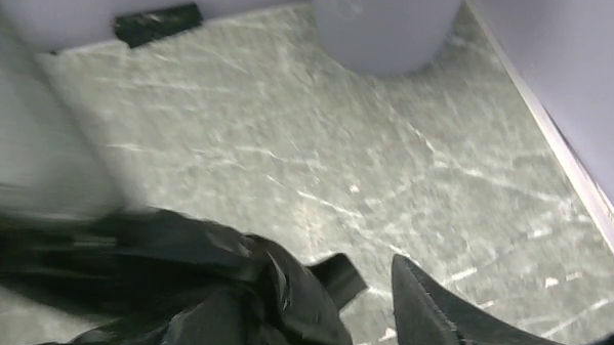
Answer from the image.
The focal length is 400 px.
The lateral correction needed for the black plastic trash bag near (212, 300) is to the left.
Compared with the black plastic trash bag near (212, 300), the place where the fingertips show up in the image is higher.
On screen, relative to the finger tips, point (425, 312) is lower.
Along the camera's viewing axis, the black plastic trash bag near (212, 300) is 4.0 inches out.
